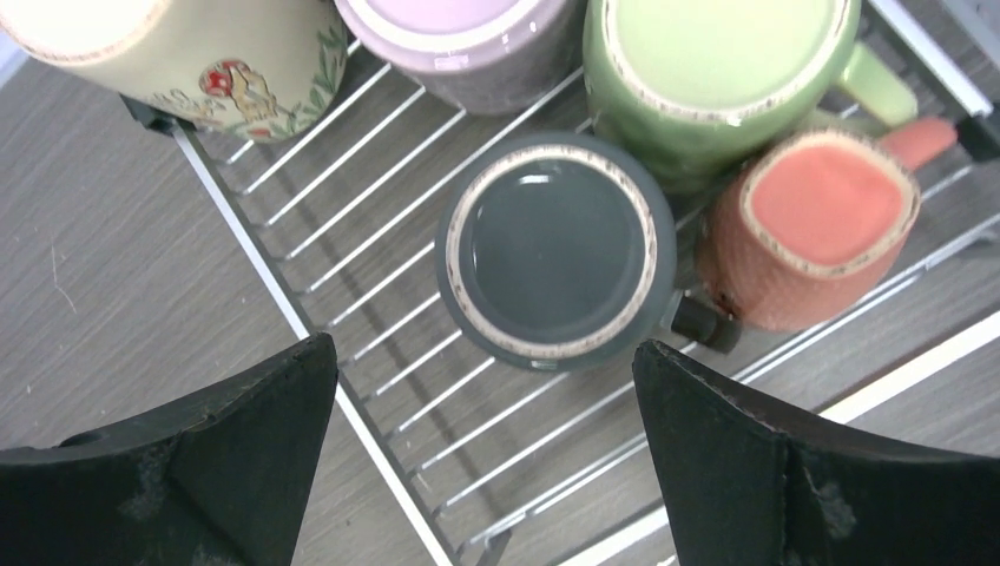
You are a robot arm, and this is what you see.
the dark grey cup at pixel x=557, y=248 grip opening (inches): 3.1
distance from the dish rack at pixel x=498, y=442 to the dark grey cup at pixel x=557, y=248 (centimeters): 17.8
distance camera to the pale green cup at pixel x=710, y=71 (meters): 0.154
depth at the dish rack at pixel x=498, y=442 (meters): 0.311
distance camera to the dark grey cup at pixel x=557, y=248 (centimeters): 17.0
